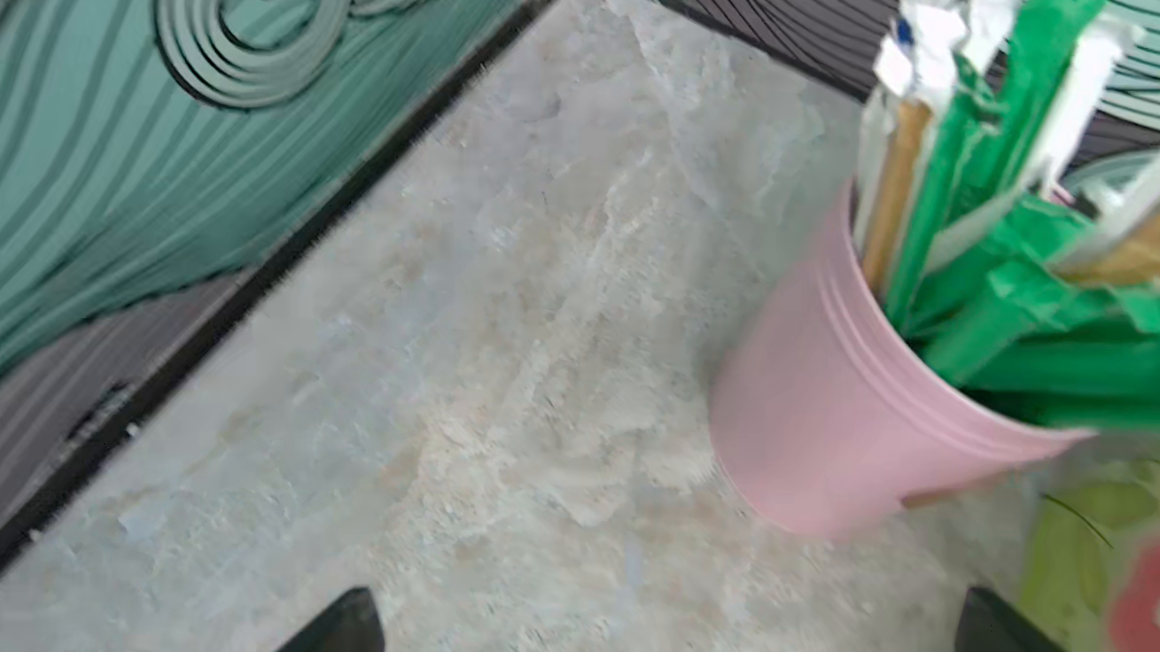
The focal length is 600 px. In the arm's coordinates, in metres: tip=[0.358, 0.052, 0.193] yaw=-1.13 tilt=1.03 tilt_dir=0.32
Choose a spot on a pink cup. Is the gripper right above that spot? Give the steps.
Pink cup: pixel (844, 433)
Where the gripper would land: (571, 649)
Error right in the picture ≈ 0.081 m
Error up in the picture ≈ 0.056 m
Picture right, in the arm's axes = (cos(yaw), sin(yaw)) = (cos(-1.13), sin(-1.13)) = (0.427, -0.904)
Picture up, in the arm's axes = (-sin(yaw), cos(yaw)) = (0.904, 0.427)
Move = error right · picture right + error up · picture up = 0.081 · (0.427, -0.904) + 0.056 · (0.904, 0.427) = (0.085, -0.049) m
New position = tip + move = (0.358, 0.052) + (0.085, -0.049) = (0.443, 0.003) m
Length of the move = √(0.085² + (-0.049)²) = 0.098 m
Lined up (within 0.02 m)? 0.098 ≥ 0.02, so no
